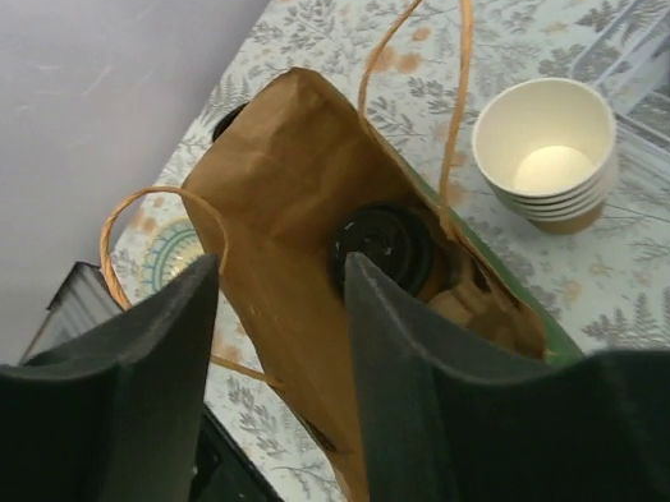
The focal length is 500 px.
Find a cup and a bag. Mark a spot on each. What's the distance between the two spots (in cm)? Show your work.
Cup: at (545, 156), depth ~ 33.4 cm
Bag: at (301, 160), depth ~ 35.9 cm
Difference across the image ~ 16.3 cm
Depth difference = 35.9 - 33.4 = 2.5 cm
Straight-line distance = sqrt(difference across the image**2 + depth difference**2) = sqrt(16.3**2 + 2.5**2) = 16.5 cm
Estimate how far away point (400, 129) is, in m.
0.568
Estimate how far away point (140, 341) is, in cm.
8.2
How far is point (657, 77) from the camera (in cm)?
44.0
